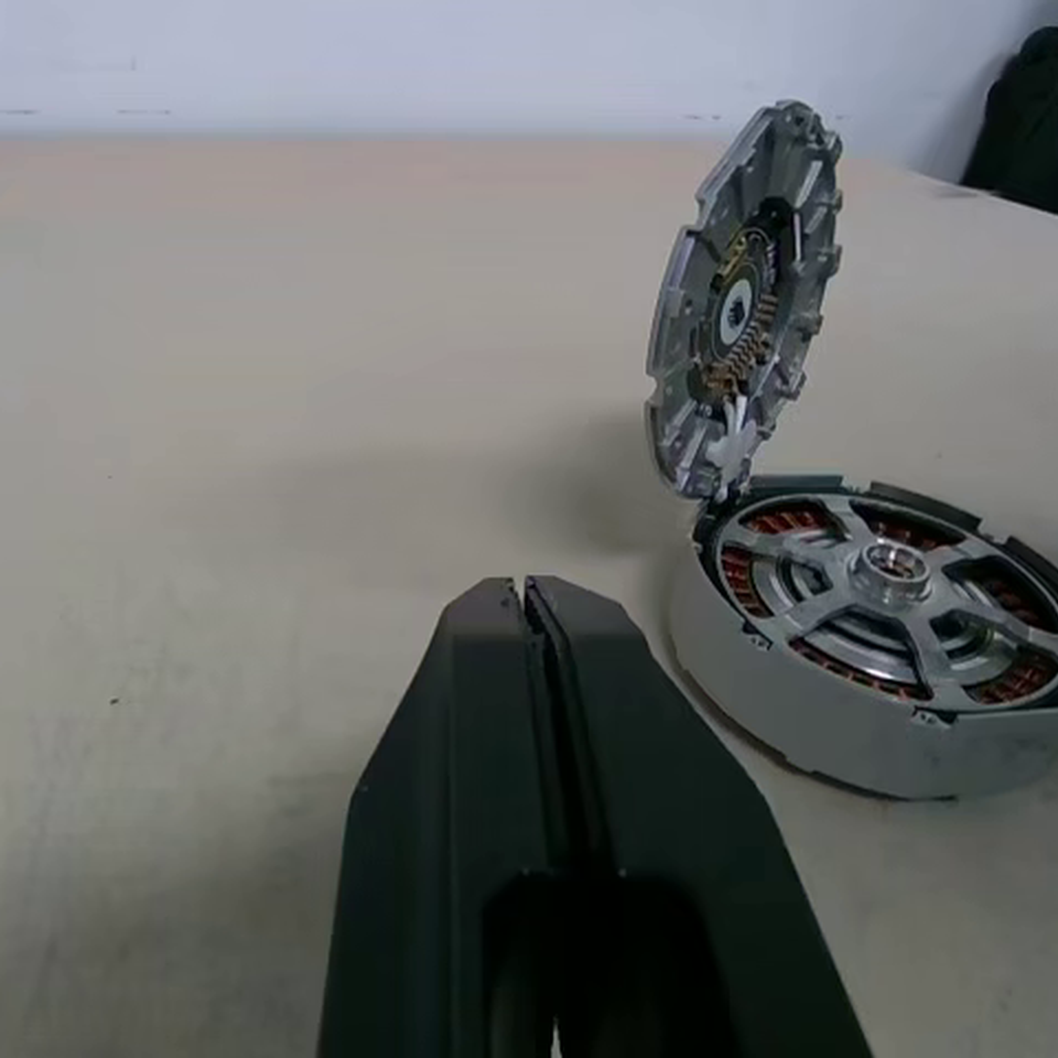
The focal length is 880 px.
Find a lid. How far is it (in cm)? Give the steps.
Pixel: (752, 265)
Edge pixels: (684, 495), (800, 104)
Size in pixels = sqrt((800 - 684)^2 + (495 - 104)^2) = 408 px
Real size ≈ 9.1 cm
Depth = focal length * real size / size in pixels = 880 * 9.1 / 408 = 19.6 cm
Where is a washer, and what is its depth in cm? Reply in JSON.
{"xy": [904, 651], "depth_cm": 18.4}
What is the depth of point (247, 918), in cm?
14.0
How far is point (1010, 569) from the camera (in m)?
0.20
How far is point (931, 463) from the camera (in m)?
0.30
